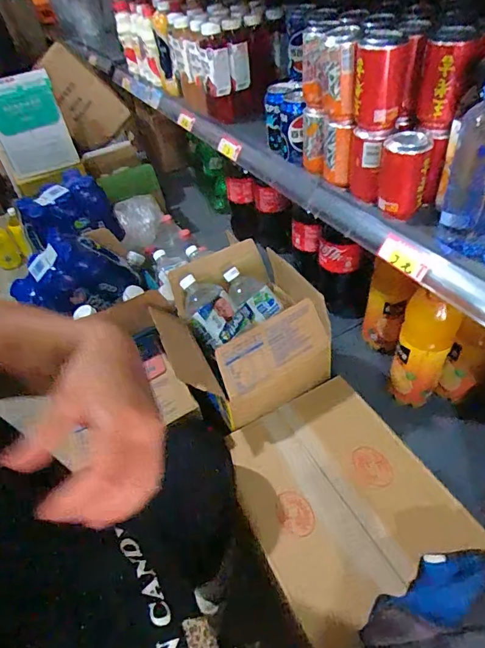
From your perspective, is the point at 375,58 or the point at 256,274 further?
the point at 256,274

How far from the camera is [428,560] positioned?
532mm

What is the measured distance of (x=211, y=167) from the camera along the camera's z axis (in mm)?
1593

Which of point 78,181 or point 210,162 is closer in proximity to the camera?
point 78,181

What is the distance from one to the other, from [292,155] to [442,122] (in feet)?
0.98

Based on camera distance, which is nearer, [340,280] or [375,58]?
[375,58]

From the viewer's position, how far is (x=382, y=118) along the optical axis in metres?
0.62

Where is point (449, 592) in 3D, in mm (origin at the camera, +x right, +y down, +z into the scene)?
(236, 305, 500)

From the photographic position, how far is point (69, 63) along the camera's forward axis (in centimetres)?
149.8

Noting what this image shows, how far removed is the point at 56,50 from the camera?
1.50 m

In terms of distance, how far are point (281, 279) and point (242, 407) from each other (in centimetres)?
27.3

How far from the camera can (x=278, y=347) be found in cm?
75.7

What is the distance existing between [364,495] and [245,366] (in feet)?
0.91

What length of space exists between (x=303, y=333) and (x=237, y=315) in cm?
14.1

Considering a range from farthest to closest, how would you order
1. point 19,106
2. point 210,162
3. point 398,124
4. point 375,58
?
point 210,162 > point 19,106 > point 398,124 > point 375,58

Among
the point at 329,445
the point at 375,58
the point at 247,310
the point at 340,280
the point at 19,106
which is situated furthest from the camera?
the point at 19,106

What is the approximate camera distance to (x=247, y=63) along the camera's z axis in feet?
3.25

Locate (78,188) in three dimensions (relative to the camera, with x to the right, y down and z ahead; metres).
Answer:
(-0.379, -0.313, 1.016)

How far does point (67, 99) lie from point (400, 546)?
5.592 ft

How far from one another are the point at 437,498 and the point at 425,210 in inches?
17.70

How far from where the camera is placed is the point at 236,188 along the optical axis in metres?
1.35

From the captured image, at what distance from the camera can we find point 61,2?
1.95 m

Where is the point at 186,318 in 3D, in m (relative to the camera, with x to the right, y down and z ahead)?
(-0.113, -0.012, 0.896)
